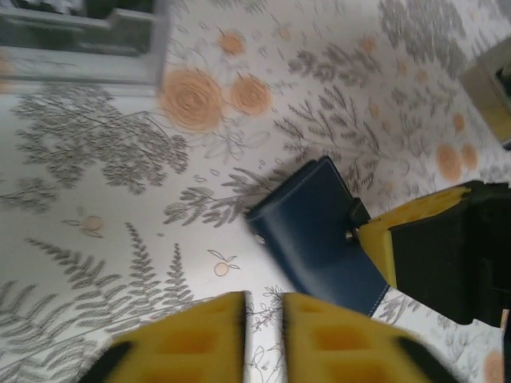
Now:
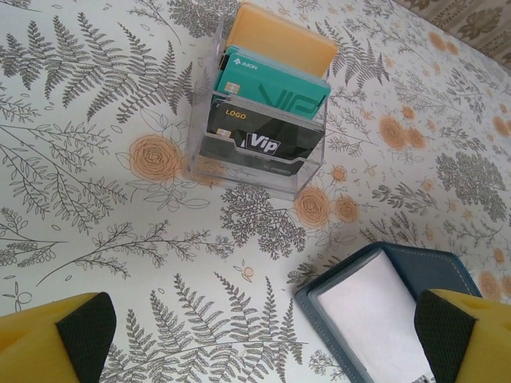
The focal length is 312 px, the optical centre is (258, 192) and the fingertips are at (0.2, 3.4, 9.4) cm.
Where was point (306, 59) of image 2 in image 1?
out of view
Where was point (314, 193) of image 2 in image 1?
[192, 79]
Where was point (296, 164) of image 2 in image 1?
[127, 28]
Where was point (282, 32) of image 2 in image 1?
out of view
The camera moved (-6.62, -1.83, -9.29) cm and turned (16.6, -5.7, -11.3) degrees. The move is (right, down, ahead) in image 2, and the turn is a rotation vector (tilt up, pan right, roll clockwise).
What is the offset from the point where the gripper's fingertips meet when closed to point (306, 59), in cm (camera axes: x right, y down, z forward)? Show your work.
Match in image 1: out of view, so can't triangulate
Depth by eye ~ 25.9 cm
Right of the camera = (x - centre x) * depth / focal length = (306 - 258) * 25.9 / 312 = 4.0 cm
Down from the camera = (y - centre y) * depth / focal length = (59 - 192) * 25.9 / 312 = -11.0 cm
Offset = (right, down, depth) - fingertips = (4.0, -11.0, 25.9) - (0.2, 3.4, 9.4) = (3.8, -14.4, 16.5) cm
Would the fingertips close on that exact spot? no
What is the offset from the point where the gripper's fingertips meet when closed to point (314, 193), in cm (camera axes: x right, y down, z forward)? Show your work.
Match in image 1: (192, 79)
Lens distortion: small
Without the rotation = (192, 79) rotated by (-16.6, 5.7, 11.3) degrees = (240, 167)
Disparity in x = 240 - 314 = -74 px
Pixels from centre = 240 - 258 = -18 px
Depth = (focal length * move right - pixels from centre * move ahead) / disparity = (312 * (-6.62) - (-18) * (-9.29)) / (-74) = (-2065.44 - 167.22) / (-74) = -2232.66 / (-74) = 30.2 cm
Right of the camera = (x - centre x) * depth / focal length = (314 - 258) * 30.2 / 312 = 5.4 cm
Down from the camera = (y - centre y) * depth / focal length = (193 - 192) * 30.2 / 312 = 0.1 cm
Offset = (right, down, depth) - fingertips = (5.4, 0.1, 30.2) - (0.2, 3.4, 9.4) = (5.2, -3.3, 20.8) cm
Would the fingertips close on that exact spot? no
